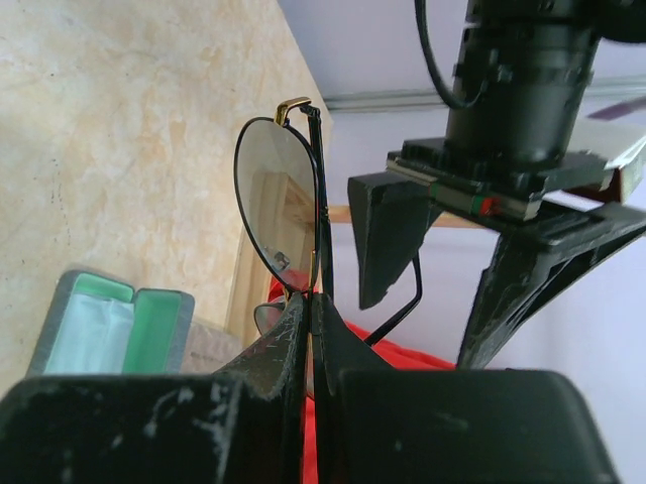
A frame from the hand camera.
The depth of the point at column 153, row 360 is 326 millimetres.
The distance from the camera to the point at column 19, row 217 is 280 millimetres.
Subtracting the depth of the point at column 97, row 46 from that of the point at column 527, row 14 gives -181 millimetres.
